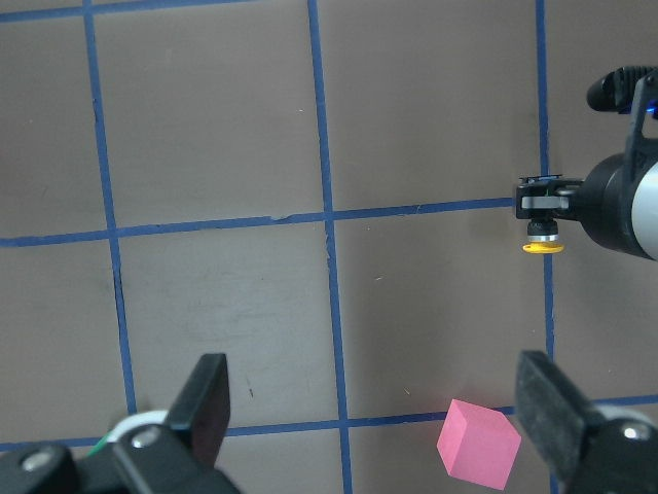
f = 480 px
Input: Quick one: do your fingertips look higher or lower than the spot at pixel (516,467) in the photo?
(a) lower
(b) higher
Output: b
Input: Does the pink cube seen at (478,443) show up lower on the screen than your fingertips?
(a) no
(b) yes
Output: b
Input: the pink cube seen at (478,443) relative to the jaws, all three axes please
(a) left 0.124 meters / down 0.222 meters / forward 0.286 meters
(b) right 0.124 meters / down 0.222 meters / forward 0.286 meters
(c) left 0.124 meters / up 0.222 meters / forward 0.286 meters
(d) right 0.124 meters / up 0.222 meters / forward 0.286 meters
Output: b
